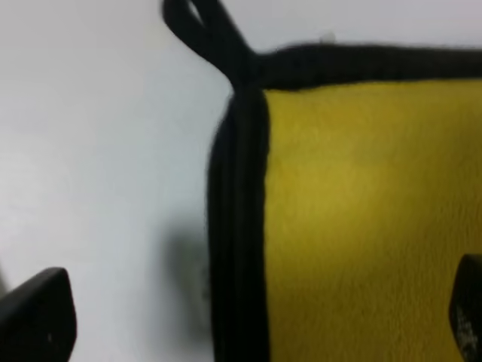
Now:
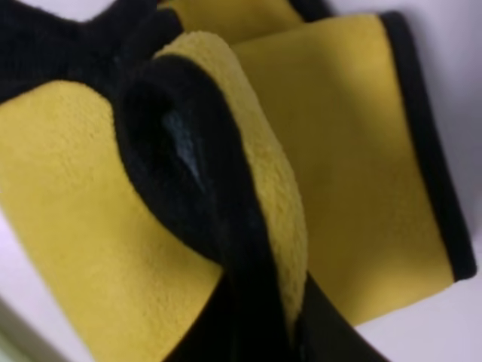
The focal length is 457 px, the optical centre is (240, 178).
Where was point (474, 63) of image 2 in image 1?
out of view
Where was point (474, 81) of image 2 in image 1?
out of view
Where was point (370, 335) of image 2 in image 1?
out of view
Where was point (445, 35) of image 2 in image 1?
out of view
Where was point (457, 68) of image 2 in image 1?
out of view
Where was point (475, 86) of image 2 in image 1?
out of view
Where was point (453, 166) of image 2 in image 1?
out of view
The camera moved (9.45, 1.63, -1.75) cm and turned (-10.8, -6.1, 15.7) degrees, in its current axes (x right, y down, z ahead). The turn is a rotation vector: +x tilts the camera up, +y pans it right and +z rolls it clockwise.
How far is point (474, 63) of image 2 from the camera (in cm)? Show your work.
Same point in image 1: out of view, so can't triangulate
Estimated depth ≈ 19.5 cm
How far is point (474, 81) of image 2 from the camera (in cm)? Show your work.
Same point in image 1: out of view, so can't triangulate
Estimated depth ≈ 19.7 cm
